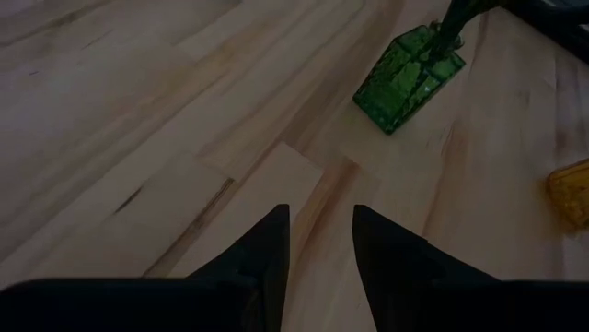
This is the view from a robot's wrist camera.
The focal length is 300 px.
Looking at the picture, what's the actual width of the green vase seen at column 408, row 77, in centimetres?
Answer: I'd put it at 7.2 centimetres.
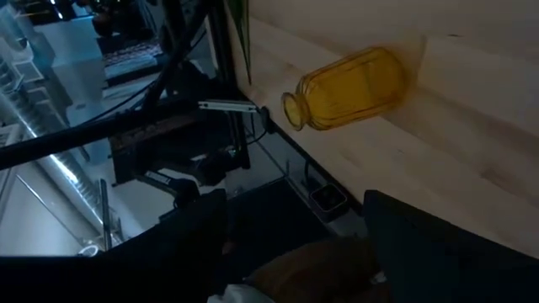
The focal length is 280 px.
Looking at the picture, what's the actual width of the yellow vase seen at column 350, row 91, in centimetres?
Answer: I'd put it at 5.4 centimetres.
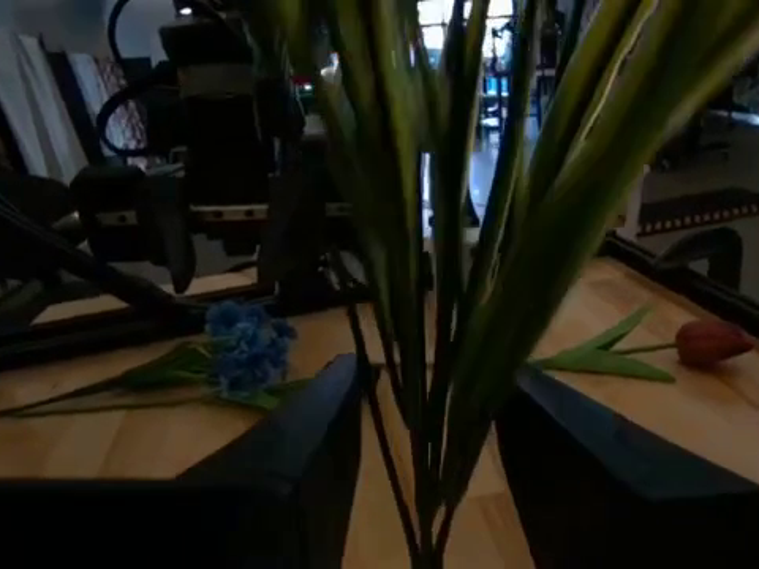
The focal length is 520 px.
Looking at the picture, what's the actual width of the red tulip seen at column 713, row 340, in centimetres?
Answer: I'd put it at 3.2 centimetres.
